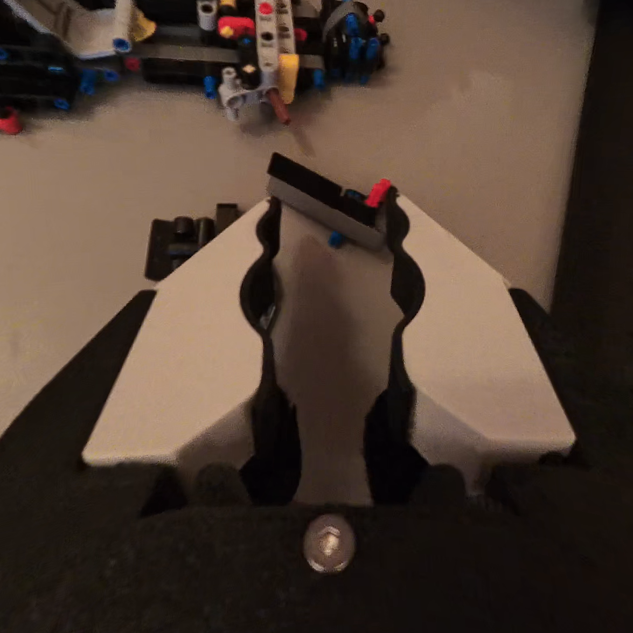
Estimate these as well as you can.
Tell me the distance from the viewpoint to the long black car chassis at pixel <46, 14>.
Seen from the camera, the long black car chassis at pixel <46, 14> lies at a depth of 14.7 cm.
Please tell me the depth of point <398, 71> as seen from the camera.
Point <398, 71> is at a depth of 20.2 cm.
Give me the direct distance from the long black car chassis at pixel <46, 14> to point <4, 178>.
Going straight from the long black car chassis at pixel <46, 14> to point <4, 178> covers 6.3 cm.
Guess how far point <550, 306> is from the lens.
The depth of point <550, 306> is 18.7 cm.
